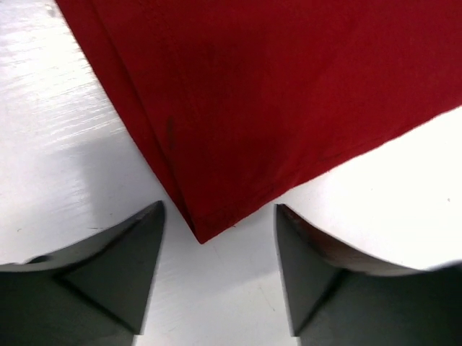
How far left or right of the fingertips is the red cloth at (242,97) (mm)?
12 mm right
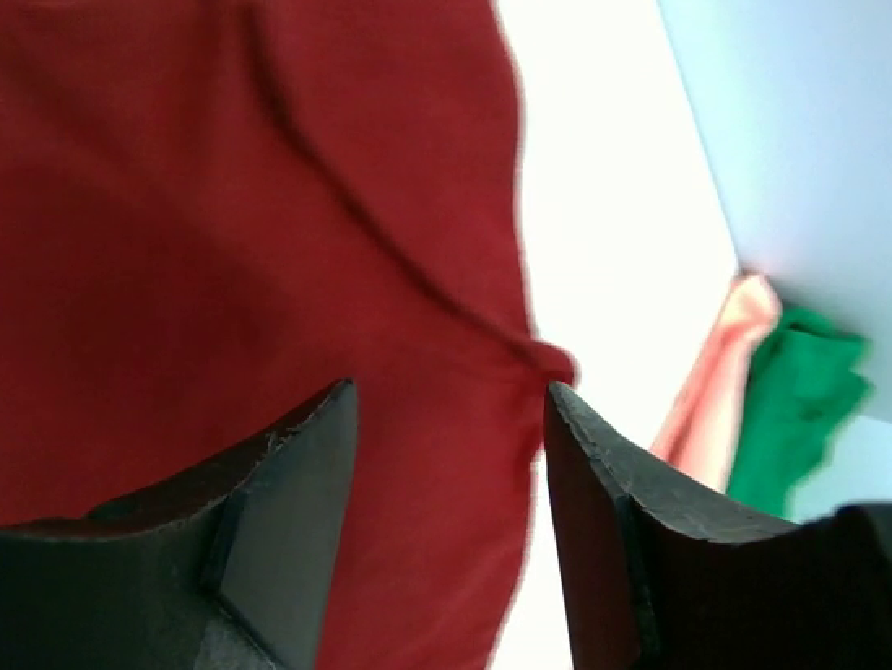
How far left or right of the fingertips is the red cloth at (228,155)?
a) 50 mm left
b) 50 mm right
a) 50 mm left
